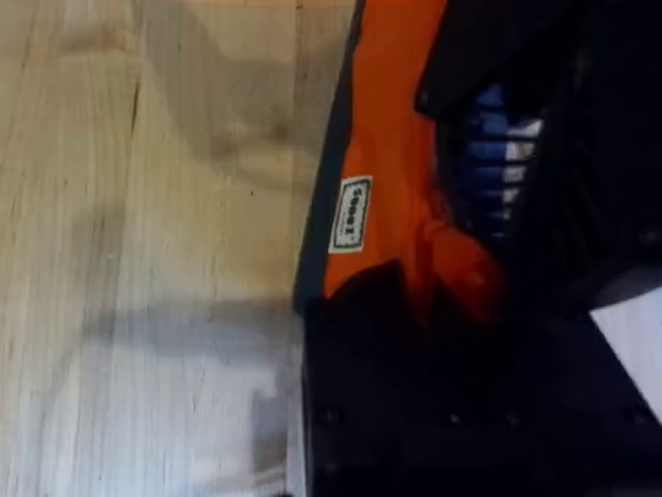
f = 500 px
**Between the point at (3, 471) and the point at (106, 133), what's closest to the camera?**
The point at (3, 471)

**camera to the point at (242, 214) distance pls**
Around 0.276m

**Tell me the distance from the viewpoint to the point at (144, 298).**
Around 0.261m

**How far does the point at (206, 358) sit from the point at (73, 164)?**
Around 0.131m

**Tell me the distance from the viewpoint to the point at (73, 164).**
Around 0.271m

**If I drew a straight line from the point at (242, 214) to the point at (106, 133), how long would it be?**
Around 0.091m

